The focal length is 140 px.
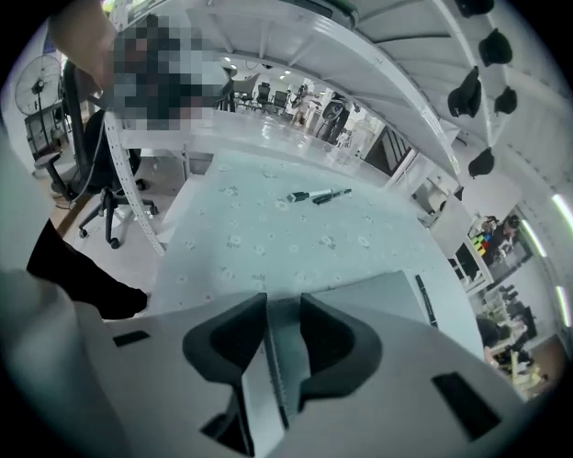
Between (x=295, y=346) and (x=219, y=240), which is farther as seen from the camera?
(x=219, y=240)

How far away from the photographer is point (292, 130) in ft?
2.405

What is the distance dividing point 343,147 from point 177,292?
0.639m

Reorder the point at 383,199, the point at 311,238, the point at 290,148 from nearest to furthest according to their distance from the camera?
1. the point at 311,238
2. the point at 383,199
3. the point at 290,148

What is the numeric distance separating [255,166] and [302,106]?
523.4 centimetres

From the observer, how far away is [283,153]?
0.392 meters

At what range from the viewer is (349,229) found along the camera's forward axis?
0.230 metres

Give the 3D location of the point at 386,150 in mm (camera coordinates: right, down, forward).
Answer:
(3278, -2586, 3610)

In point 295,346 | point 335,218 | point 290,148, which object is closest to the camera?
point 295,346

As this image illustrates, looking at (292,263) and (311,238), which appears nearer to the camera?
(292,263)

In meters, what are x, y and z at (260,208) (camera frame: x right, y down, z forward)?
(-0.037, -0.028, 0.190)

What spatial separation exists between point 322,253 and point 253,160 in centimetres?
22.4

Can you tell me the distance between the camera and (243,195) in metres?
0.196

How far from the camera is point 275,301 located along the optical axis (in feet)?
0.388

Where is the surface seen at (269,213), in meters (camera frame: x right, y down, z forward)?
(-0.024, -0.022, 0.191)

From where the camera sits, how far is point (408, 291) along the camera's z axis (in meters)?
0.151

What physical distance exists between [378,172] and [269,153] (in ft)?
3.591

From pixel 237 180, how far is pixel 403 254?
0.354 m

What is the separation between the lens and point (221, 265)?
0.122 meters

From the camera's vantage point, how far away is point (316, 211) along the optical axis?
23.2 cm

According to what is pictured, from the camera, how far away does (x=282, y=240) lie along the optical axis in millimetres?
168

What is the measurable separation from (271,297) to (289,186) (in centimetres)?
19.5

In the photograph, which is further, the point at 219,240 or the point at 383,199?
the point at 383,199
